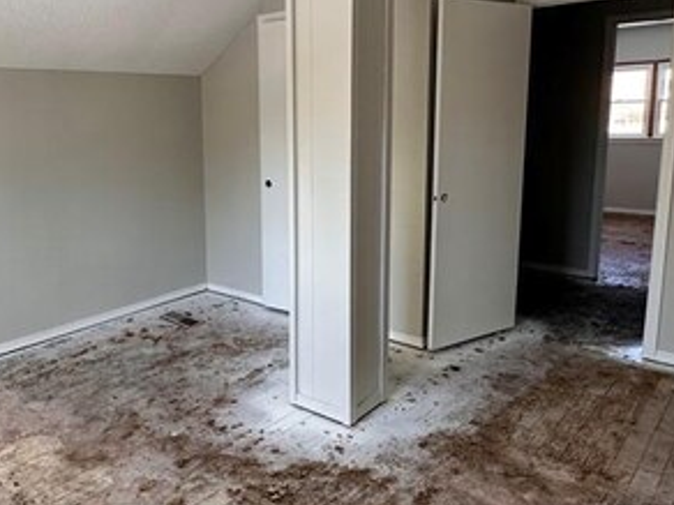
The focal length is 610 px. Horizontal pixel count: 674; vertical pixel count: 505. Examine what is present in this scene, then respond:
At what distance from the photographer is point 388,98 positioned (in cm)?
280

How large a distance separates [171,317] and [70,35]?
1977 millimetres

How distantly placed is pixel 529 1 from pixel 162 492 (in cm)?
335

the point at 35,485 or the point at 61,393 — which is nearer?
the point at 35,485

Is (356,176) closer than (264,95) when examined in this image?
Yes

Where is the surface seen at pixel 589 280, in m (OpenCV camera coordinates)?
(1.98, 0.20, 5.33)

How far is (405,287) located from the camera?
380 centimetres

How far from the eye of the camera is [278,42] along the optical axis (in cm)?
392

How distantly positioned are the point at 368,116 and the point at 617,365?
2077 millimetres

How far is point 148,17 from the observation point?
347 centimetres

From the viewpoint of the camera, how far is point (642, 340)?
390 centimetres

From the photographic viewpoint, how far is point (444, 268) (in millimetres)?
3653

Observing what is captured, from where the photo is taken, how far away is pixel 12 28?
9.70 feet

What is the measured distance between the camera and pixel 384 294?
2.99 metres

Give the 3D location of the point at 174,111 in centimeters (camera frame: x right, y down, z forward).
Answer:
(-121, -104, 426)

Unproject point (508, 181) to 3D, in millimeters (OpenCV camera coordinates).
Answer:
(999, -451, 3877)

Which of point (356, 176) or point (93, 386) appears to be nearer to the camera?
point (356, 176)

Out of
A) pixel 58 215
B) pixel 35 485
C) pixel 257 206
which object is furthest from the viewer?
pixel 257 206

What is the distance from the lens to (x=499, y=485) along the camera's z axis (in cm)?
251

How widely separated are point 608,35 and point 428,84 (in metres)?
2.27

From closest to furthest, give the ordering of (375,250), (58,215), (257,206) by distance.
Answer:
1. (375,250)
2. (58,215)
3. (257,206)

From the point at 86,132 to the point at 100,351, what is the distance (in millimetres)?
1402

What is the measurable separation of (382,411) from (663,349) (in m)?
1.72
